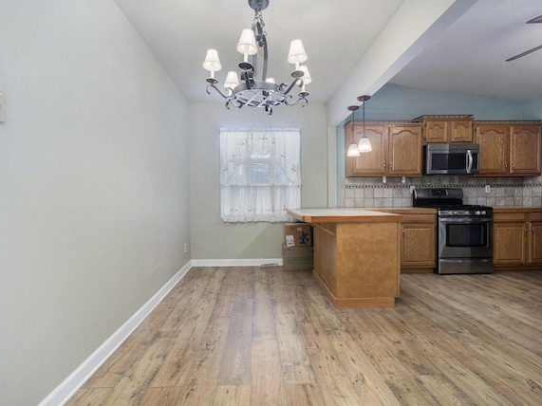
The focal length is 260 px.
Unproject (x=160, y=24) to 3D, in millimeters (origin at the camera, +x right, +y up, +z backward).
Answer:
(-936, 1520, -2209)

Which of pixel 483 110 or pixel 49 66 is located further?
pixel 483 110

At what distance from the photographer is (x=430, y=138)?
12.6ft

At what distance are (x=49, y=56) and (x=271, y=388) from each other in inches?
83.3

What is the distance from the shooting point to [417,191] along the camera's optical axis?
13.6 feet

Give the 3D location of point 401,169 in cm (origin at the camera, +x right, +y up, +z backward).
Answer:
(191, 50, -390)

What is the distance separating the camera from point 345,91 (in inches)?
131

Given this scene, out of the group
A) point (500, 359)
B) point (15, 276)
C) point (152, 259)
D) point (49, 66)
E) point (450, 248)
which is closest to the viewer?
point (15, 276)

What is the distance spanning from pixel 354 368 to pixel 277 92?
192 centimetres

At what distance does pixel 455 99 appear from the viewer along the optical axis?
424cm

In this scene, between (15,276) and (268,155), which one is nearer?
(15,276)

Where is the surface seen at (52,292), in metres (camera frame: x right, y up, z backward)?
(-1.11, -0.45, -1.31)

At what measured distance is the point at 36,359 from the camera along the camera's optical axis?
120 centimetres

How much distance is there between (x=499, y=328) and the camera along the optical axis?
215 centimetres

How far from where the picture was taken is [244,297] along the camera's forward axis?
9.17 feet

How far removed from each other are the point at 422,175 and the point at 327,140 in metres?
1.56

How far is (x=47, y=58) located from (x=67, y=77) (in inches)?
5.4

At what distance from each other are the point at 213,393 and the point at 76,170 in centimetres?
147

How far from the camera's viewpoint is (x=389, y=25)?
2.24 m

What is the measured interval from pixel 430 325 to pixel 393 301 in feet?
1.29

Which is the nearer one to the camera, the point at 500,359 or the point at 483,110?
the point at 500,359

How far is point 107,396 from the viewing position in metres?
1.40

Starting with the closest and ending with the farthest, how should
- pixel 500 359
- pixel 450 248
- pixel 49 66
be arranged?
pixel 49 66 < pixel 500 359 < pixel 450 248
